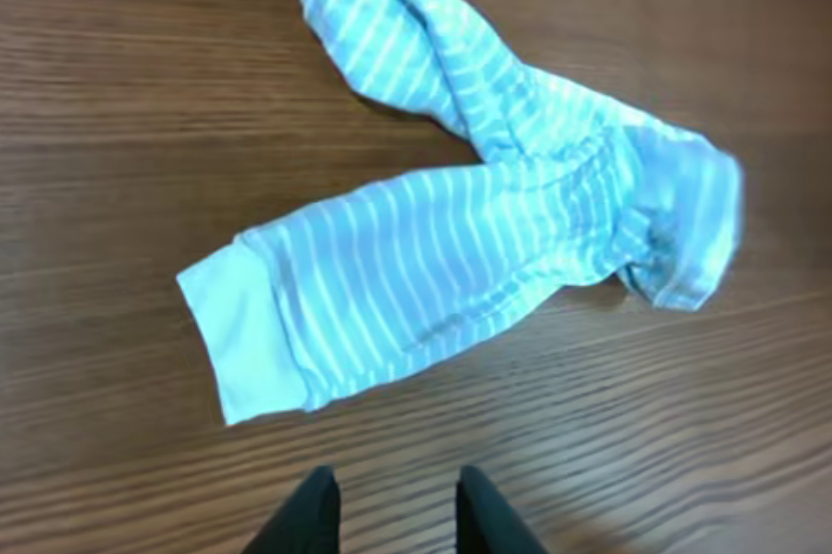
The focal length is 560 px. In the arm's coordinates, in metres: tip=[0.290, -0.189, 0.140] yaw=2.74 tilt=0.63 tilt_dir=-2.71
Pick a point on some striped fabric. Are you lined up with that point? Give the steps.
Striped fabric: at (364, 286)
Going straight down, the gripper lands at: (239, 375)
Offset right in the image ≈ 0.052 m
Offset up in the image ≈ 0.037 m
Image right, in the arm's axes = (cos(yaw), sin(yaw)) = (cos(2.74), sin(2.74)) = (-0.920, 0.391)
Image up, in the arm's axes = (-sin(yaw), cos(yaw)) = (-0.391, -0.920)
Move = offset right × image right + offset up × image up = 0.052 × (-0.920, 0.391) + 0.037 × (-0.391, -0.920) = (-0.062, -0.014) m
Target = tip + move = (0.290, -0.189) + (-0.062, -0.014) = (0.228, -0.203) m
Length of the move = √((-0.062)² + (-0.014)²) = 0.064 m
Lined up (within 0.02 m)? 0.064 ≥ 0.02, so no
